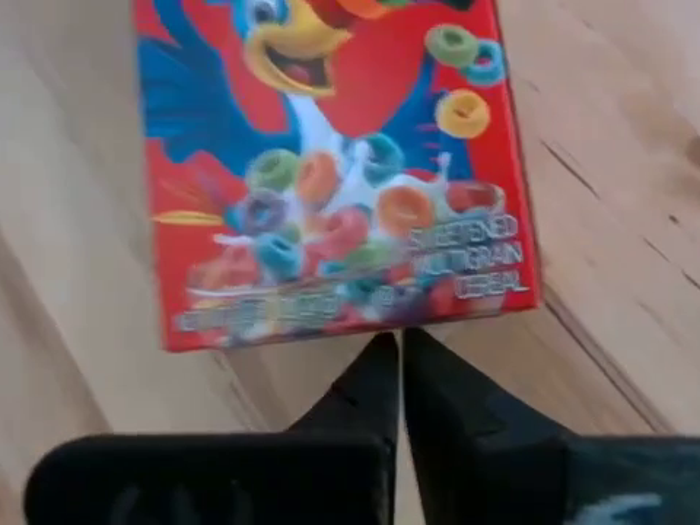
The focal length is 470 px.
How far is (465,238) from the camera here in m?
0.082

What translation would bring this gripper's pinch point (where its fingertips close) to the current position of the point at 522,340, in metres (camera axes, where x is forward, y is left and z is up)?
(0.011, -0.032, -0.001)

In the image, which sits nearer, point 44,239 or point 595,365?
point 595,365

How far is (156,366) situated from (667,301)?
142mm

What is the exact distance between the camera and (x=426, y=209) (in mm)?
83

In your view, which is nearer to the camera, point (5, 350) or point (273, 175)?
point (273, 175)

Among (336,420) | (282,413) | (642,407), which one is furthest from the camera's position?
(282,413)

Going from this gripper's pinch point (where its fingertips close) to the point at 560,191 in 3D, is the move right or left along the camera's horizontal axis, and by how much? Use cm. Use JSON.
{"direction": "right", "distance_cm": 4.2}

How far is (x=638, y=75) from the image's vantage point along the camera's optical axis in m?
0.116

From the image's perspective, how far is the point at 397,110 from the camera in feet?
0.277

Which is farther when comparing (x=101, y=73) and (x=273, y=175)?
(x=101, y=73)

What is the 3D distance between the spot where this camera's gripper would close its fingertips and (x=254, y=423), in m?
0.056

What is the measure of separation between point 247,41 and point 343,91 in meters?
0.022

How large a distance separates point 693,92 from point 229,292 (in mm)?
118

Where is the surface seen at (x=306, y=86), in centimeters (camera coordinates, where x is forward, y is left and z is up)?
(8.7, 0.8, 3.2)

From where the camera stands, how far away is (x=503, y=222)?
8.1cm

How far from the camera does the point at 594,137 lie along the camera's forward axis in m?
0.118

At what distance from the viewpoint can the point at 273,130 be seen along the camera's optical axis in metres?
0.088

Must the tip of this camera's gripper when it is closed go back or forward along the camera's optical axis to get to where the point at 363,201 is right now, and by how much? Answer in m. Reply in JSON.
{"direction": "back", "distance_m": 0.025}

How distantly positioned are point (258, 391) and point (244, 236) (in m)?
0.065

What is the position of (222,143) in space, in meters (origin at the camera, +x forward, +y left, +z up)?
(0.090, 0.024, 0.023)

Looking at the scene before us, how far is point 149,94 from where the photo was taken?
9.4 cm

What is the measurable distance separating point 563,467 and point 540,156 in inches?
3.96

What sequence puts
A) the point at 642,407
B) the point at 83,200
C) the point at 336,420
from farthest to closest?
the point at 83,200
the point at 642,407
the point at 336,420

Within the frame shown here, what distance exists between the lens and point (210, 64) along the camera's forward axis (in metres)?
0.091

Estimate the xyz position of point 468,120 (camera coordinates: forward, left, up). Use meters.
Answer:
(0.083, -0.021, 0.025)

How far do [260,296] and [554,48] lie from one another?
9.9 centimetres
